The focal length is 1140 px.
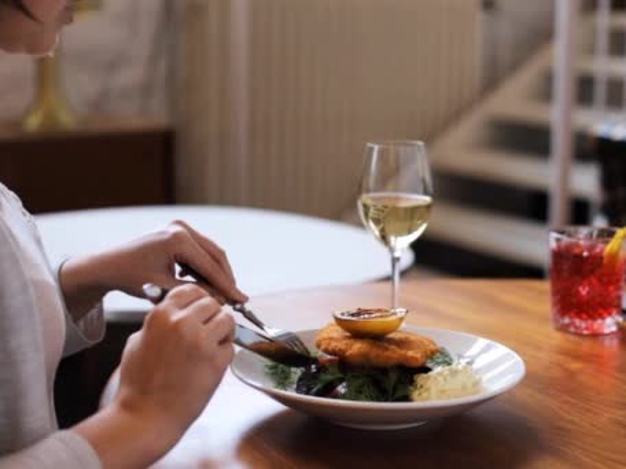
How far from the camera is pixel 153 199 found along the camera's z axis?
3815 millimetres

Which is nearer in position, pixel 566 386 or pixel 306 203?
pixel 566 386

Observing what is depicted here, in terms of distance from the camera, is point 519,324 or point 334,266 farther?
point 334,266

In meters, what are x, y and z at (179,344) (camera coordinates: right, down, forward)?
(-0.10, 0.08, 0.83)

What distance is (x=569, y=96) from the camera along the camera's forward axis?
377cm

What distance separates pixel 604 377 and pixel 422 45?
356 centimetres

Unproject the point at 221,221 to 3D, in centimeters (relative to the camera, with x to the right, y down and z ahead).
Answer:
(-17, -2, 212)

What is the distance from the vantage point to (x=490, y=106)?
15.7ft

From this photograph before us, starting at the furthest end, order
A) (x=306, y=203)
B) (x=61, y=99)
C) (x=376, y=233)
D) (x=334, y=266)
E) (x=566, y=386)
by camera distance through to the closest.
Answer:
(x=306, y=203) → (x=61, y=99) → (x=334, y=266) → (x=376, y=233) → (x=566, y=386)

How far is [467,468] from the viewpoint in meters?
0.88

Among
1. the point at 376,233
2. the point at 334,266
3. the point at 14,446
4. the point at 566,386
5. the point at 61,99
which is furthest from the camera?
the point at 61,99

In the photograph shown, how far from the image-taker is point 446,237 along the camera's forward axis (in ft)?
15.0

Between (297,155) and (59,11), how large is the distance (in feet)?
11.2

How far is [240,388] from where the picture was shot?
1.08 metres

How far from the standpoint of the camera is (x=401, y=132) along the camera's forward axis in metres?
4.65

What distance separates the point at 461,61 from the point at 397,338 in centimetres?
385

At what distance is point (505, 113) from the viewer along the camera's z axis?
187 inches

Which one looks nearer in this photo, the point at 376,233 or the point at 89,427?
the point at 89,427

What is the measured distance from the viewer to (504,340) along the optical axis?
1238 mm

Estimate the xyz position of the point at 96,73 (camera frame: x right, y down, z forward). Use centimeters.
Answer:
(-78, -58, 411)

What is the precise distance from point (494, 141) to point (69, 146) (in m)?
2.06

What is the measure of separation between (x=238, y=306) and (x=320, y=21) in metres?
3.25

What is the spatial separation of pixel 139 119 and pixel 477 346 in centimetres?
292
